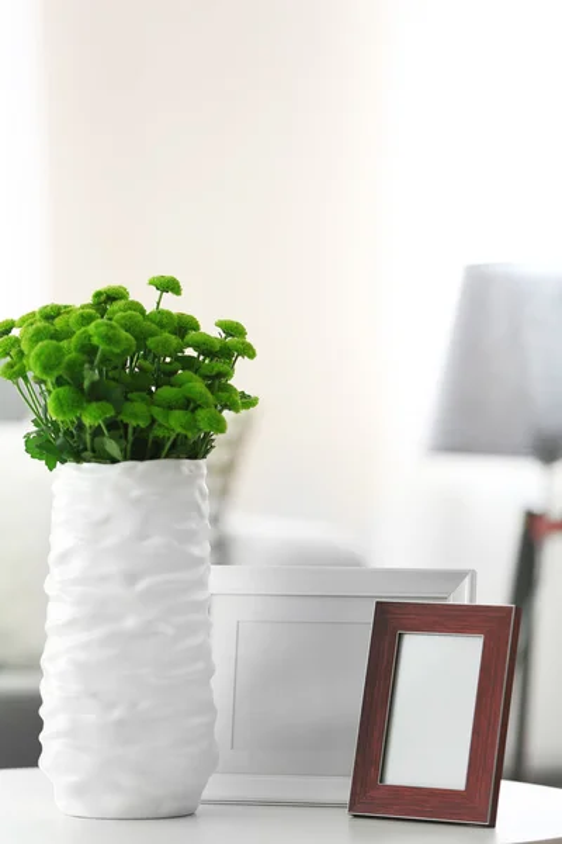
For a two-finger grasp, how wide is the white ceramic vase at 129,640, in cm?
12.8 cm
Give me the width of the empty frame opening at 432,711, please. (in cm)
6.9 cm
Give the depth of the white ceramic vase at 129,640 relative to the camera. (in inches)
54.9 in
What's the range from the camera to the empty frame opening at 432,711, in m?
1.431 m
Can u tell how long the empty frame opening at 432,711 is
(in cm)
12.5 cm
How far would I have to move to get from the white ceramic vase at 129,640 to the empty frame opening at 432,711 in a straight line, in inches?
10.0 in
